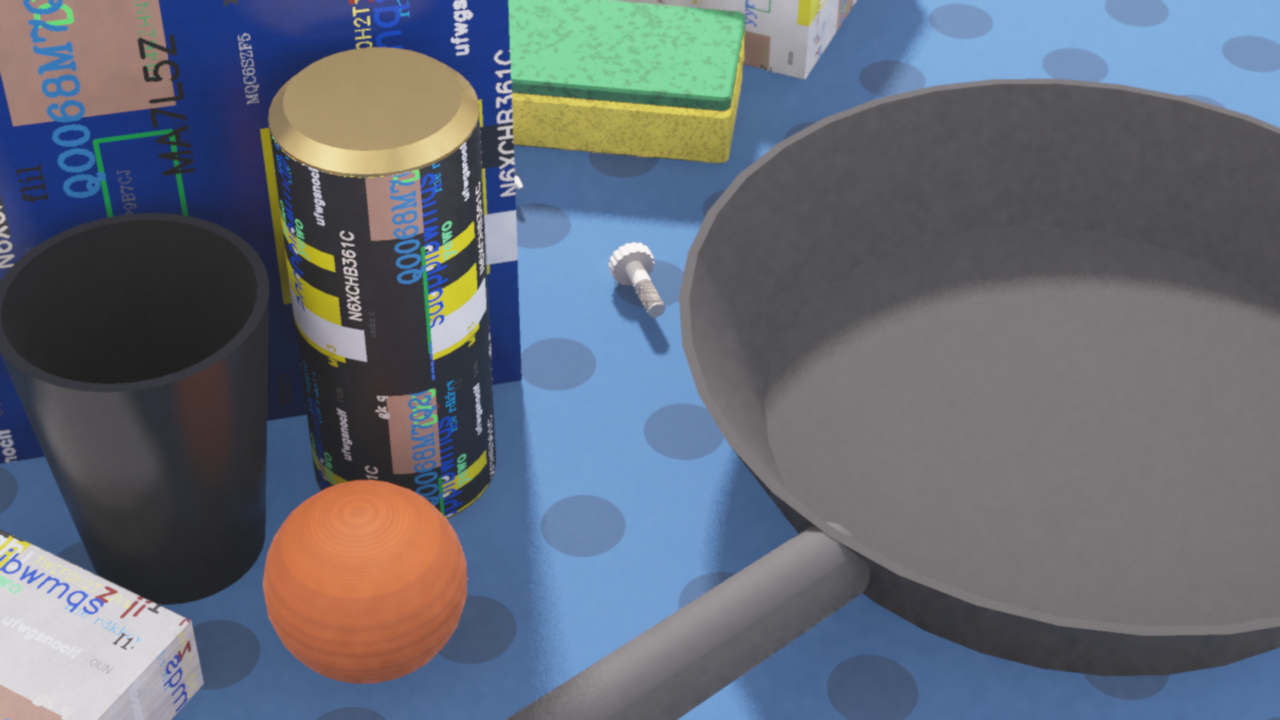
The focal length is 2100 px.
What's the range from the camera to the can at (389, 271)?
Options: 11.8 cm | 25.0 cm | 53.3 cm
53.3 cm
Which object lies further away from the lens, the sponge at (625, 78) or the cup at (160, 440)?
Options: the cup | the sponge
the sponge
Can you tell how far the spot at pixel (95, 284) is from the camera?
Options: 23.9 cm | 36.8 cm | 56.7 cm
56.7 cm
